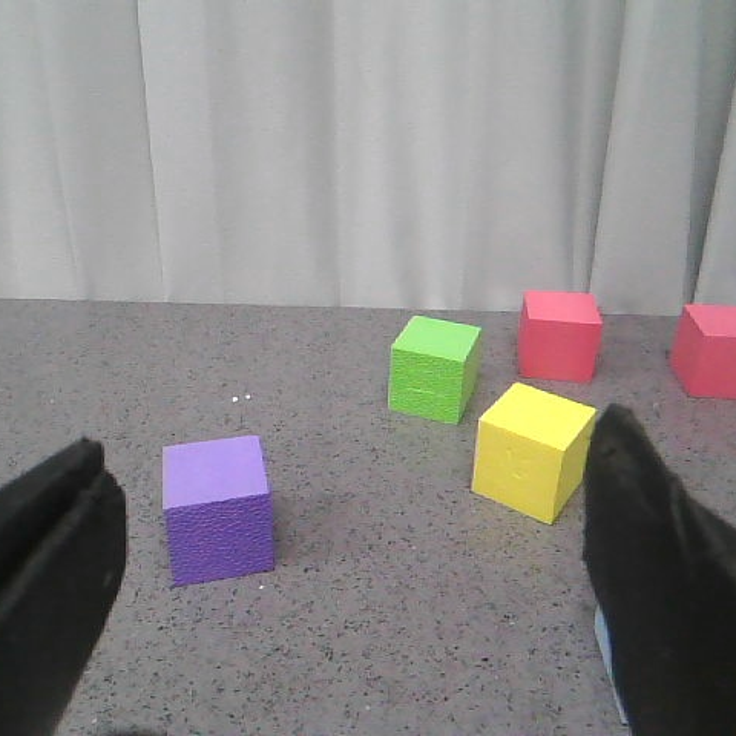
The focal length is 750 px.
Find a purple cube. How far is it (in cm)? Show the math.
Pixel: (215, 486)
Edge pixels: (209, 442), (227, 577)
Size in the image = √((227 − 209)² + (577 − 442)²) = 136 px
Physical size ≈ 8.2 cm
Depth = focal length × physical size ÷ size in the image = 750 × 8.2 ÷ 136 = 45.2 cm
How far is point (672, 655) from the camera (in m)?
0.085
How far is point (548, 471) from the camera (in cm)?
48.7
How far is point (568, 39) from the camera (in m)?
0.674
